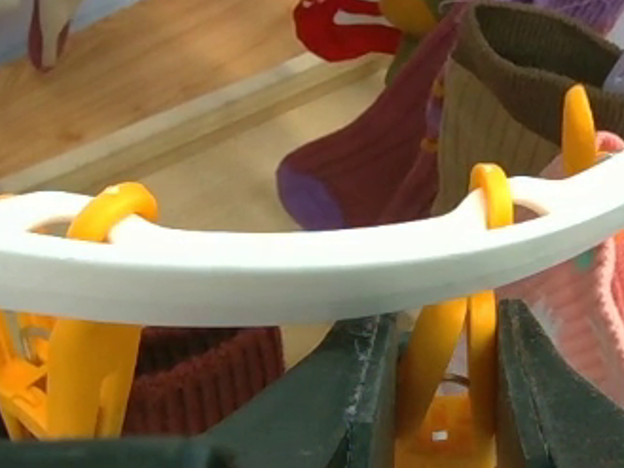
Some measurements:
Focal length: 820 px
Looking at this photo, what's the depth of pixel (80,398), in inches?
5.8
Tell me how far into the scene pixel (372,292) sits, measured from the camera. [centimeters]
11.9
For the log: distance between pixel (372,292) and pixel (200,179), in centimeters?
54.7
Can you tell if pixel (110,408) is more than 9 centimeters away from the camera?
yes
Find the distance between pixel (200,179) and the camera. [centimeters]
65.6
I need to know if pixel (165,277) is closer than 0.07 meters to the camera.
no
